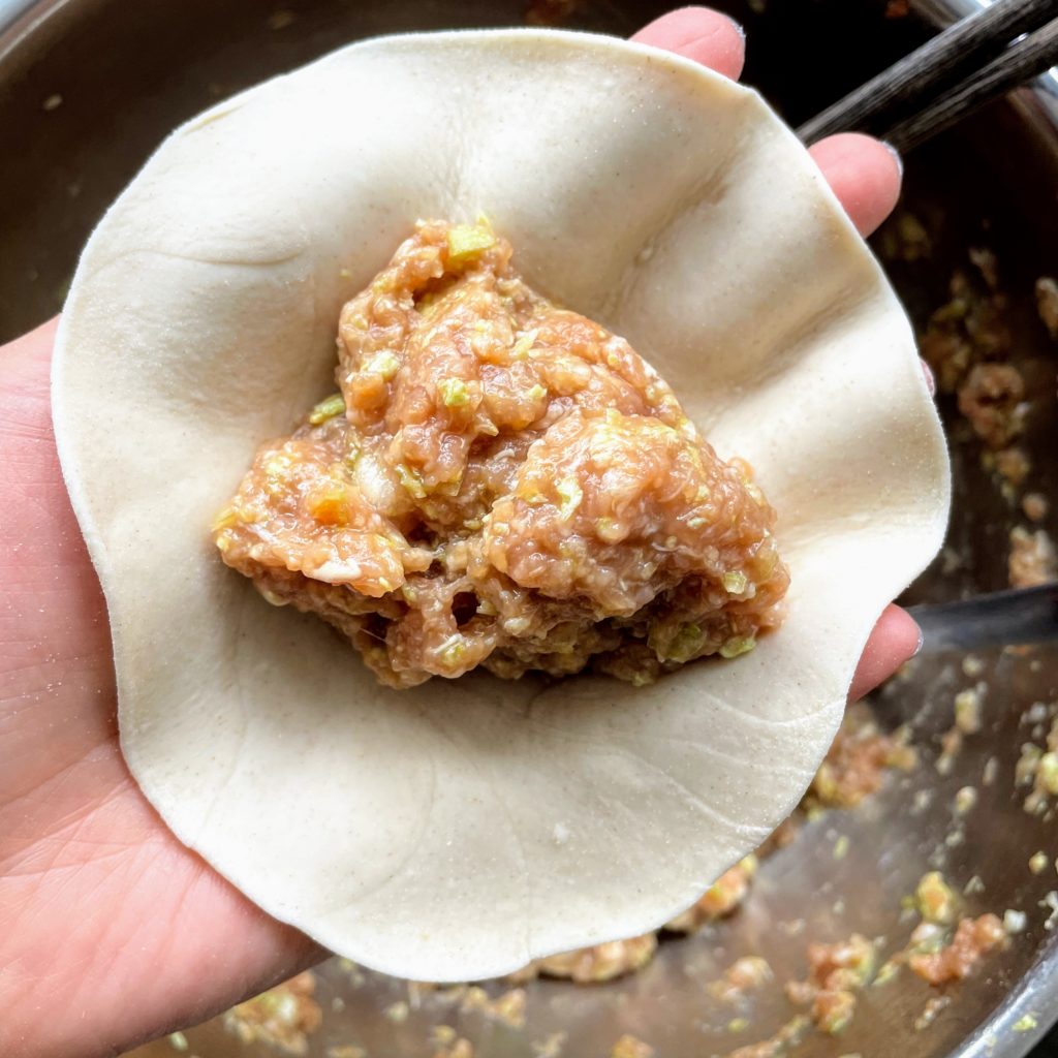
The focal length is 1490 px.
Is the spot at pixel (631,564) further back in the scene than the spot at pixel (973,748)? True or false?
false
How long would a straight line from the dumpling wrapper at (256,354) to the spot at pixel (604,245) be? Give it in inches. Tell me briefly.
Estimated: 2.0 inches.
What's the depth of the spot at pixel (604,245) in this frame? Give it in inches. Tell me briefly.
Estimated at 8.2 inches.
